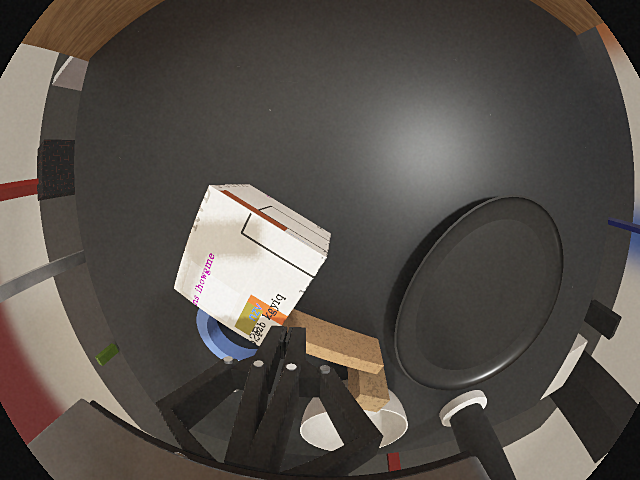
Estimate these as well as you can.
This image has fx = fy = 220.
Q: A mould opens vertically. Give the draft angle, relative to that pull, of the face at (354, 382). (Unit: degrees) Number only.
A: 0
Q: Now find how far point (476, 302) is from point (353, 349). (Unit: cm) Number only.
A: 16
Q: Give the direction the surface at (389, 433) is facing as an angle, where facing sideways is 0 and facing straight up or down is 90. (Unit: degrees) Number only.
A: 5
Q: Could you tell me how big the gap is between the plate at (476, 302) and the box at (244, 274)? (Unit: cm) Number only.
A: 9
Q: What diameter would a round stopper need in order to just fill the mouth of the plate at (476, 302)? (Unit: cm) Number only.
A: 27
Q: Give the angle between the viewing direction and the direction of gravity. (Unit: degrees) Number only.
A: 14
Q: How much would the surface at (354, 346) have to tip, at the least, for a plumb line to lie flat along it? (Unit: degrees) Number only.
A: 0
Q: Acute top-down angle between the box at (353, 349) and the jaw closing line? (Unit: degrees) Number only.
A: 21
